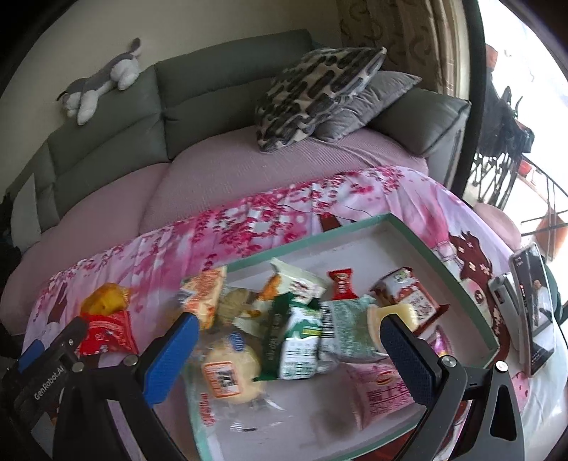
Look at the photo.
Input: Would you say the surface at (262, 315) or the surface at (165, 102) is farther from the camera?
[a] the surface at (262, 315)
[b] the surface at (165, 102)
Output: b
